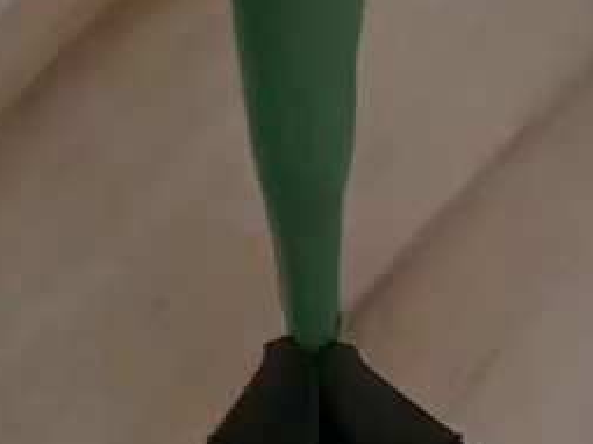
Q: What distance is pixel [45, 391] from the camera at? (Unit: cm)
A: 14.8
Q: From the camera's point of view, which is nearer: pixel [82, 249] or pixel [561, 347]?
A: pixel [82, 249]
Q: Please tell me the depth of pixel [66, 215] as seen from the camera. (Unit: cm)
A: 14.9
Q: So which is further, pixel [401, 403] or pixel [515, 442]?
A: pixel [515, 442]
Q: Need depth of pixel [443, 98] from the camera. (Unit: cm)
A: 16.7
